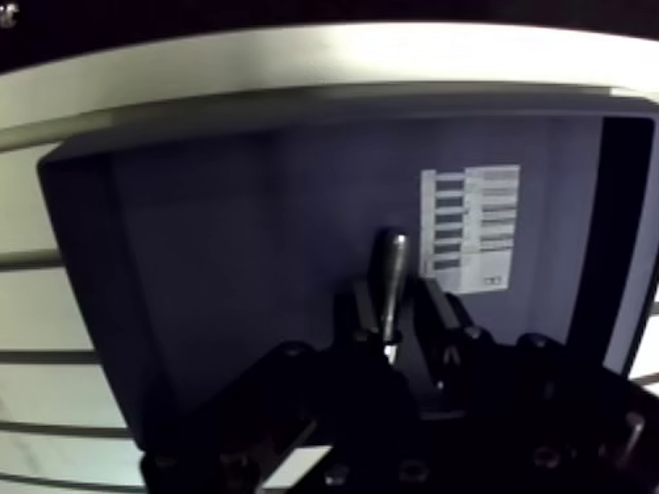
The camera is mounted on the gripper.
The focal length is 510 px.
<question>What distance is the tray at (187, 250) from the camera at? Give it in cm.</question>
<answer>17.2 cm or so.</answer>
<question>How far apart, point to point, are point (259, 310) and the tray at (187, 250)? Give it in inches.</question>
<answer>Around 1.4 in, point to point.</answer>
